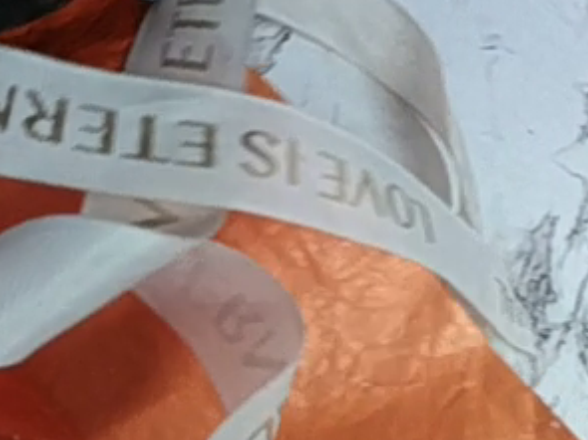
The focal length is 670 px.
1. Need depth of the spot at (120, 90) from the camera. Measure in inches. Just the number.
4.1
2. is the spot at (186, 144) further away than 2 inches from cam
yes
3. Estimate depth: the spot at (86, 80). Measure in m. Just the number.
0.101
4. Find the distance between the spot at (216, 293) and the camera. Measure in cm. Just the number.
11.3
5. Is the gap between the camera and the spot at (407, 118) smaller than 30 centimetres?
yes
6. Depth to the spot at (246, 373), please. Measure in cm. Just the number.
11.3
